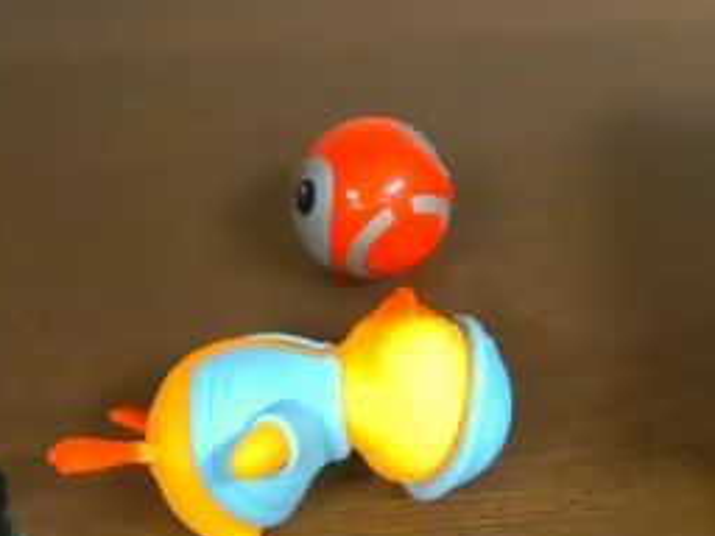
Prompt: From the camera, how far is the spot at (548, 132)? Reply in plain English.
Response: The camera sees the spot at (548, 132) at a depth of 16.2 inches.

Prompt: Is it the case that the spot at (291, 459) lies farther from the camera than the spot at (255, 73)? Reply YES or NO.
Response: NO

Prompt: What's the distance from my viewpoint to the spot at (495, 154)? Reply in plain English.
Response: Along the camera's viewing axis, the spot at (495, 154) is 15.8 inches out.

